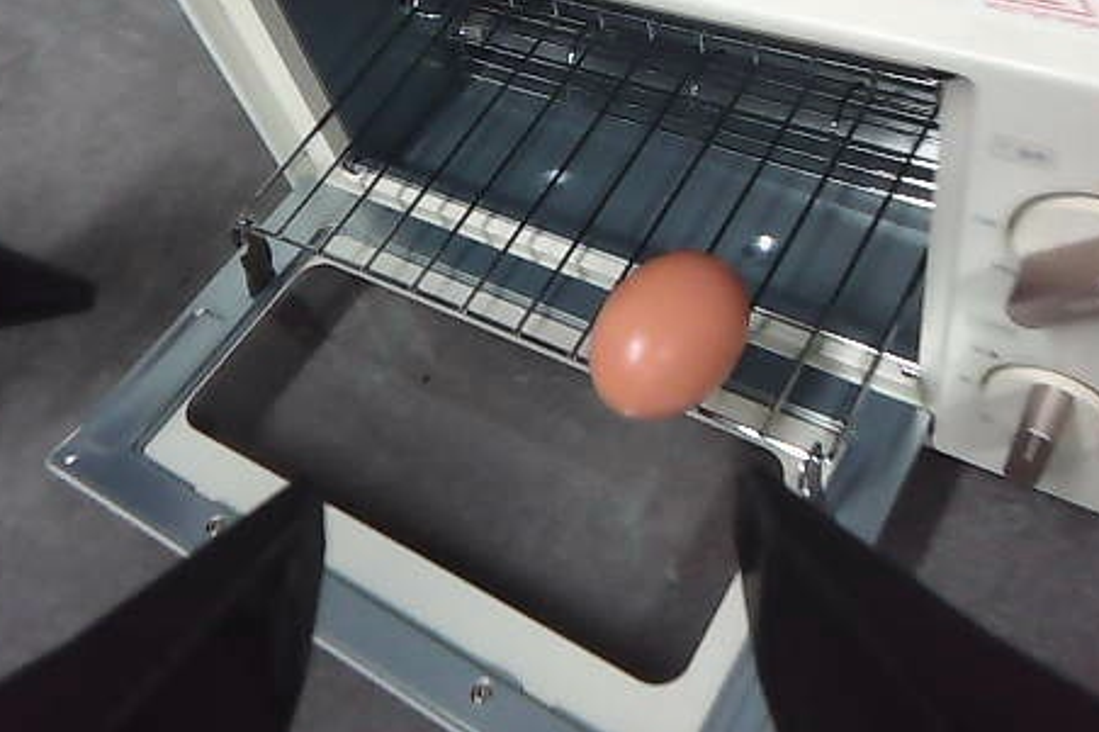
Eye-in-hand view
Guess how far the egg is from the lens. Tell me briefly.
Roughly 13.5 in from the viewpoint.
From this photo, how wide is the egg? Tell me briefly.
2.4 in or so.
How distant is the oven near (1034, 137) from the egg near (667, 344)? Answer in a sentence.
It's about 5.2 in.
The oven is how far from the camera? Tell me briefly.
Roughly 9.6 in.
